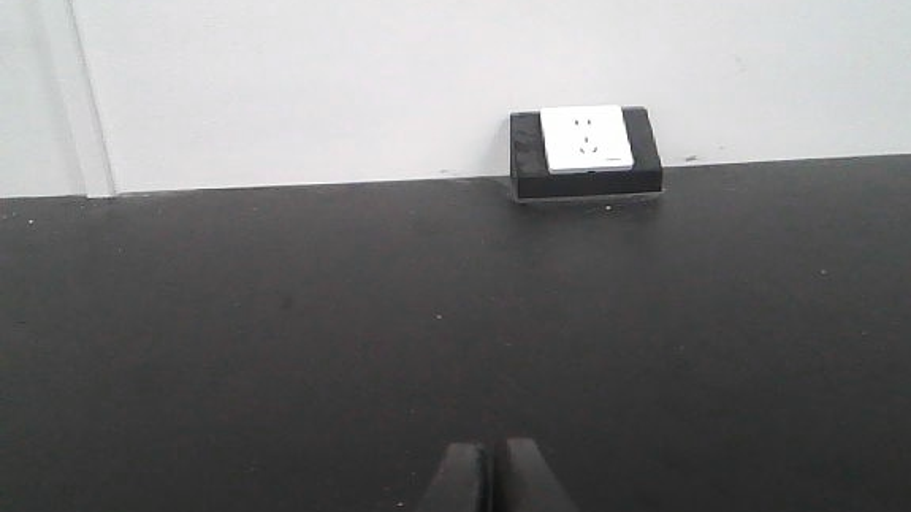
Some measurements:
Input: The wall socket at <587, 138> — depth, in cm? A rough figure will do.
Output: The camera is separated from the wall socket at <587, 138> by 81 centimeters.
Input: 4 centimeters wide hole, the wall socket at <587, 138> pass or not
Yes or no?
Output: No.
